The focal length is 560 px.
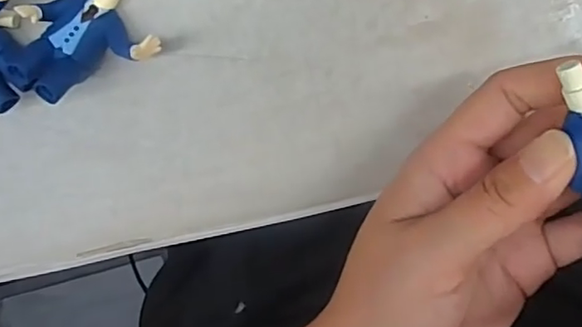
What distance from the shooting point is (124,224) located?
24.5 centimetres

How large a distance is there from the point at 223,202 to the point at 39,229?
8.2 centimetres

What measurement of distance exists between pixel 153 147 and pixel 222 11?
65mm

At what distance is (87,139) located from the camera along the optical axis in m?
0.240

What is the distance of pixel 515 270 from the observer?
0.652 ft

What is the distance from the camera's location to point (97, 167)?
0.242 meters

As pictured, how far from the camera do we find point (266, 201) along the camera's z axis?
0.238 meters

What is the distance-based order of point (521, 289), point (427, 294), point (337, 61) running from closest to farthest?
point (427, 294)
point (521, 289)
point (337, 61)

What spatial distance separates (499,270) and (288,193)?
0.086m

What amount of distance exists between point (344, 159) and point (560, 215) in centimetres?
8.3

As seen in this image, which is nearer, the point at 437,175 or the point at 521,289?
the point at 437,175

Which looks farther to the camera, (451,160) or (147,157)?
(147,157)

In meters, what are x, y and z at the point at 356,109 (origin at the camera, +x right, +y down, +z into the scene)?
(0.027, -0.023, 0.228)

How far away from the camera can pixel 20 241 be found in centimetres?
25.1

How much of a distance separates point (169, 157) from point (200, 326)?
158 millimetres

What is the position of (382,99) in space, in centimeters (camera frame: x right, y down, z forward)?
(3.8, -2.7, 22.7)

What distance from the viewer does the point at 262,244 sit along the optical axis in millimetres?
335

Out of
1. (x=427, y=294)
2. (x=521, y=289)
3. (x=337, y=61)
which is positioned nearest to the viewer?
(x=427, y=294)

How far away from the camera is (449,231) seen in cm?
16.6

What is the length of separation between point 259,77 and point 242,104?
1.3 cm

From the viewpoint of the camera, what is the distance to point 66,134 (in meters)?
0.240

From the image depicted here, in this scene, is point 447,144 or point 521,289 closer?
point 447,144

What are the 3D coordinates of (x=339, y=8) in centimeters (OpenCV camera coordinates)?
(2.0, -6.3, 21.9)
